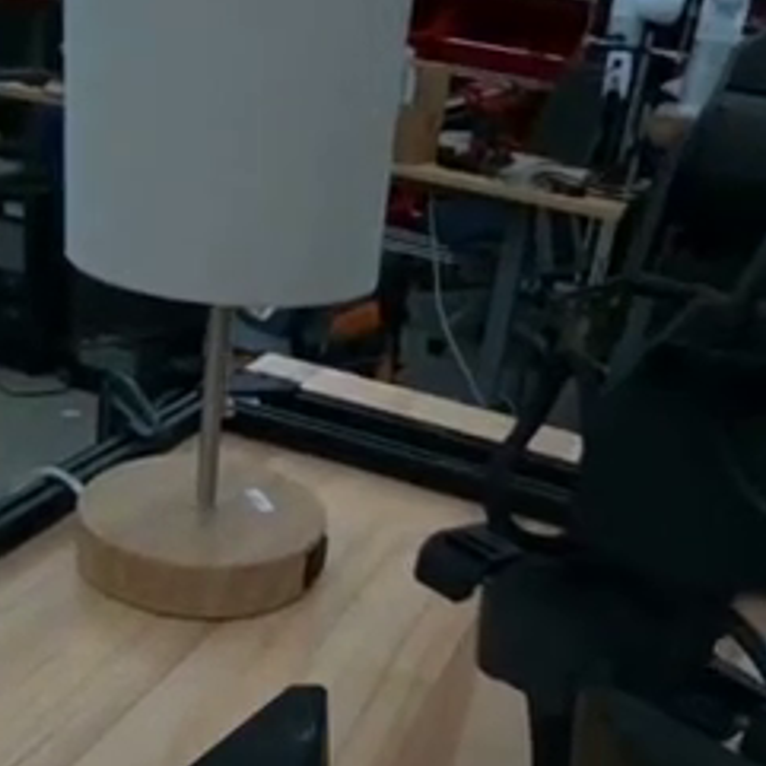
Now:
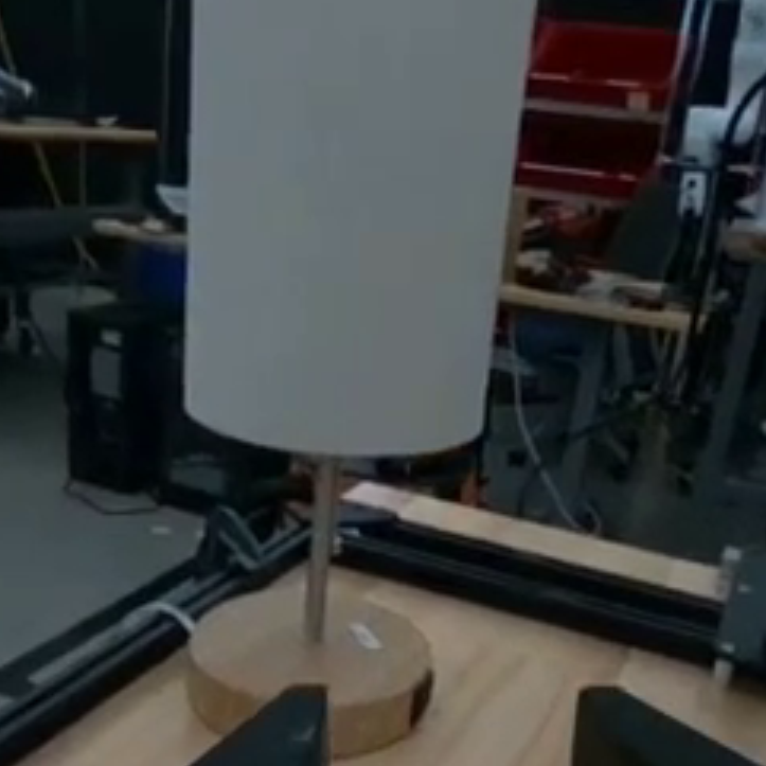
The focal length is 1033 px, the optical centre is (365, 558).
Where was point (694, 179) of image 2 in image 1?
[620, 59]
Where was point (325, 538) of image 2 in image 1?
[214, 397]
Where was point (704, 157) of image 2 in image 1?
[630, 36]
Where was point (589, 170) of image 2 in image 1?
[515, 47]
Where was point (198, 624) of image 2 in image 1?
[87, 487]
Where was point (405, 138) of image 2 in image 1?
out of view
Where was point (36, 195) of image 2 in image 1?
out of view
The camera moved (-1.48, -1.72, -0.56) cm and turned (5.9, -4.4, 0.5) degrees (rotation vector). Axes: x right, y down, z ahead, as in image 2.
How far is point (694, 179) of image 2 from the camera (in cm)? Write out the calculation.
Same point in image 1: (620, 59)
Lens distortion: small
Without the rotation = (620, 59) rotated by (-5.9, 4.4, -0.5) degrees = (689, 173)
Shift in y = 173 - 179 = -6 px, too small to triangulate
Depth: about 271.0 cm
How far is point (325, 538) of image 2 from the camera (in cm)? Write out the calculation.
Same point in image 1: (214, 397)
Lens distortion: small
Without the rotation = (214, 397) rotated by (-5.9, 4.4, -0.5) degrees = (295, 506)
Shift in y = 506 - 538 = -32 px
Pixels from centre = 506 - 558 = -52 px
Depth = (focal length * move down - pixels from centre * move ahead) / shift = (1033 * (-1.72) - (-52) * (-0.56)) / (-32) = (-1776.76 - 29.12) / (-32) = -1805.88 / (-32) = 56.4 cm
